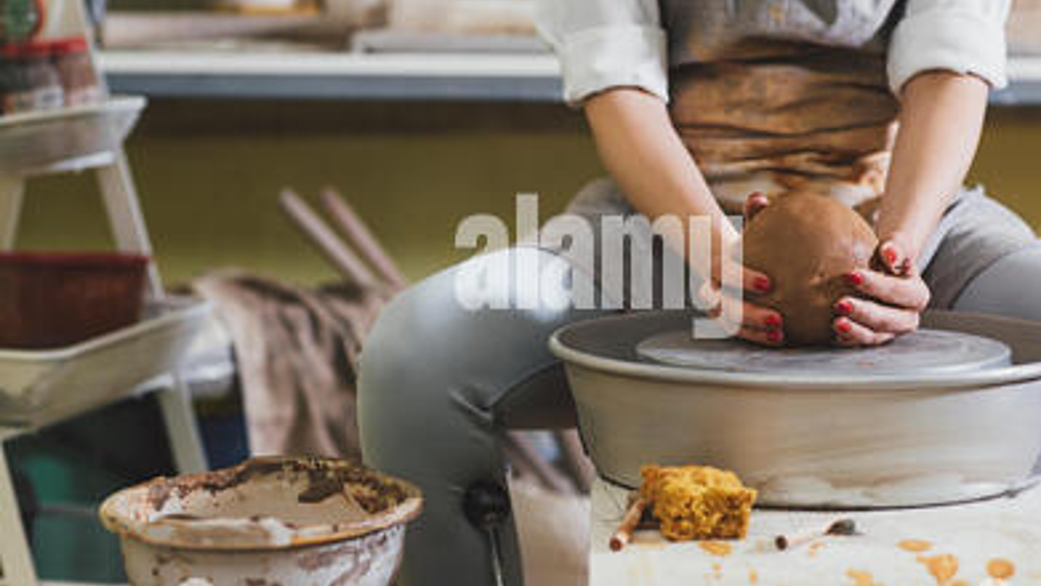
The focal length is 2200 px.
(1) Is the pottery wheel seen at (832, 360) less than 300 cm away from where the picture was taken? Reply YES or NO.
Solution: YES.
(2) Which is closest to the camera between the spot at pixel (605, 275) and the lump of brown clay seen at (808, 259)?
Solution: The lump of brown clay seen at (808, 259).
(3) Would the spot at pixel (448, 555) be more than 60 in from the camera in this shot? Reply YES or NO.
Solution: YES.
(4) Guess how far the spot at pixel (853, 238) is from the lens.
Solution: 182.7 cm.
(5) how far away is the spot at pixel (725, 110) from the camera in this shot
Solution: 223.4 cm.
